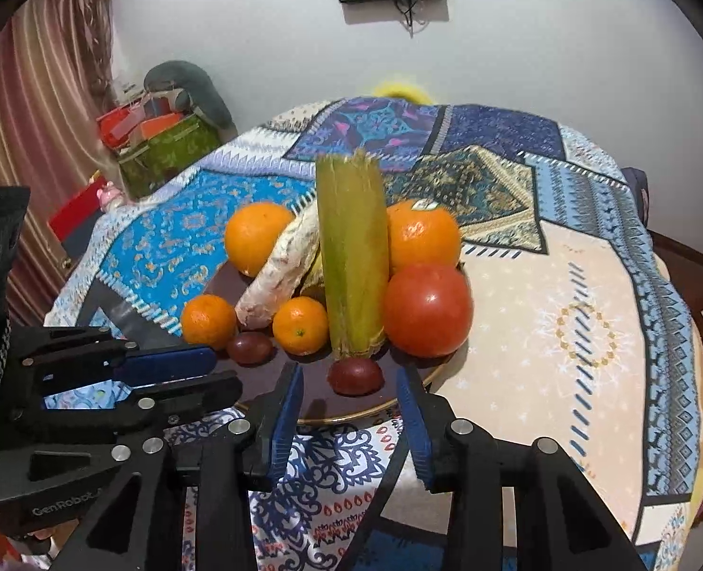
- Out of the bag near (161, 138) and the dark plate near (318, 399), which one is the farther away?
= bag
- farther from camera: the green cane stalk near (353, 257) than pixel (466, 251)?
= Nope.
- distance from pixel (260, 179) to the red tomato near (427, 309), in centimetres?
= 34.6
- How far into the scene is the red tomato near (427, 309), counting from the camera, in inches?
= 5.3
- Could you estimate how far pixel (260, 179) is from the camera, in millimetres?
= 389
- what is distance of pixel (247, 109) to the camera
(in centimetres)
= 127.1
